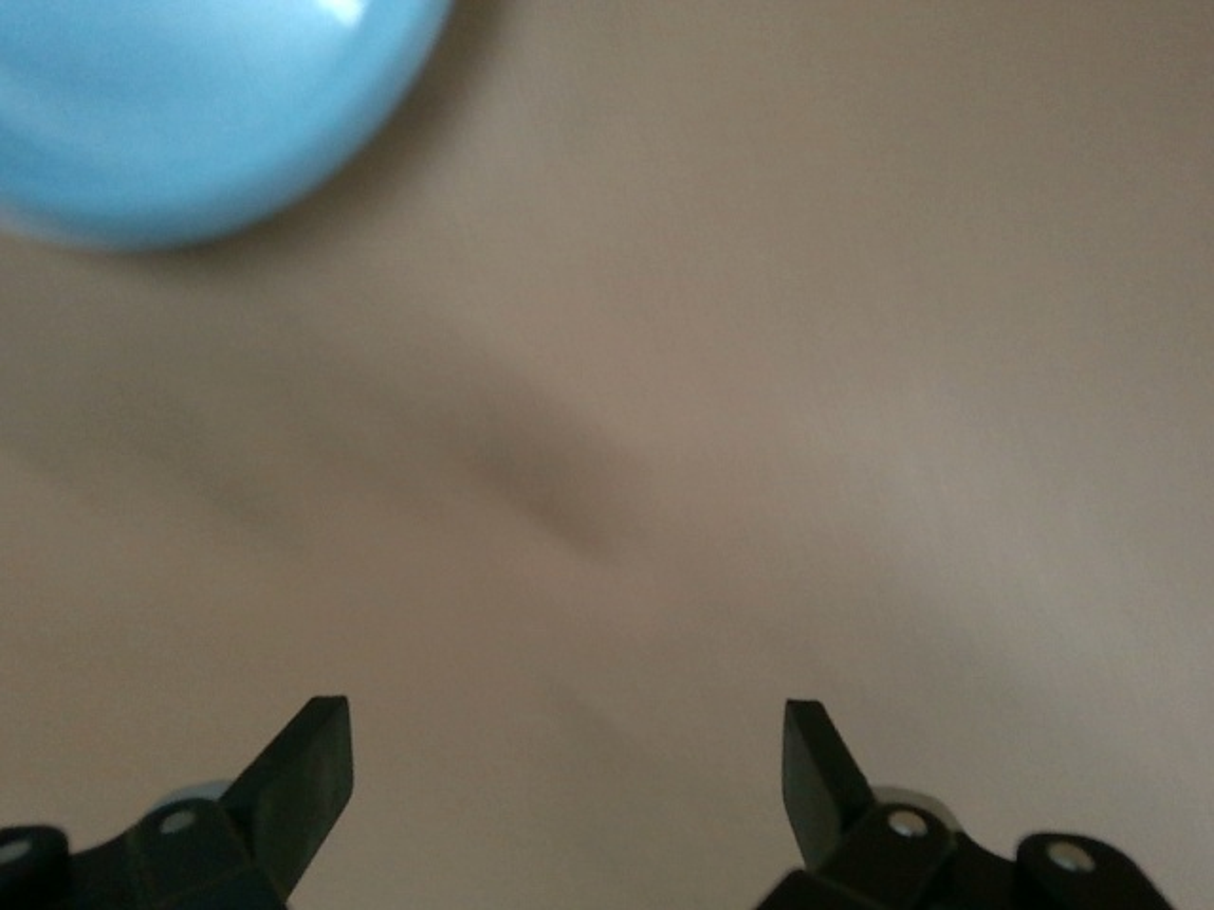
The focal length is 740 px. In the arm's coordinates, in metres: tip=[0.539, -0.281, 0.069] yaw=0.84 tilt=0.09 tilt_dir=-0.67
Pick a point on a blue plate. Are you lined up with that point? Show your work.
Blue plate: pixel (192, 95)
Spot straight below the gripper: (580, 611)
Gap right in the picture ≈ -0.102 m
Gap up in the picture ≈ 0.157 m
Picture right, in the arm's axes = (cos(yaw), sin(yaw)) = (cos(0.84), sin(0.84)) = (0.667, 0.745)
Picture up, in the arm's axes = (-sin(yaw), cos(yaw)) = (-0.745, 0.667)
Move = gap right × picture right + gap up × picture up = -0.102 × (0.667, 0.745) + 0.157 × (-0.745, 0.667) = (-0.185, 0.029) m
Target = tip + move = (0.539, -0.281) + (-0.185, 0.029) = (0.354, -0.252) m
Distance to move = √((-0.185)² + 0.029²) = 0.187 m
Lined up (within 0.02 m)? 0.187 ≥ 0.02, so no
